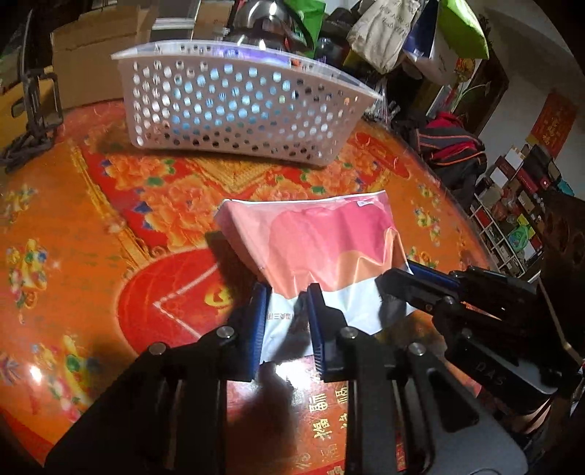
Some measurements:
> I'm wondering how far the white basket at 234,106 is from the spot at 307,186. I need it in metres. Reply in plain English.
0.125 m
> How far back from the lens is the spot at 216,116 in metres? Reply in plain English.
0.199 m from the camera.
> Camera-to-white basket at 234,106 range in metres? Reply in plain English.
It's about 0.193 m away.
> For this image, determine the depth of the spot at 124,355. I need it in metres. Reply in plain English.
That's 0.099 m.
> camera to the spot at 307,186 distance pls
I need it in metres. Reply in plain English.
It's roughly 0.262 m from the lens.
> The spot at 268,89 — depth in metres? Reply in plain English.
0.183 m, roughly.
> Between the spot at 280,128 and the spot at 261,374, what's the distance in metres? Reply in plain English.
Around 0.229 m, point to point.
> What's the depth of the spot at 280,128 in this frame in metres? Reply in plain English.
Estimated at 0.226 m.
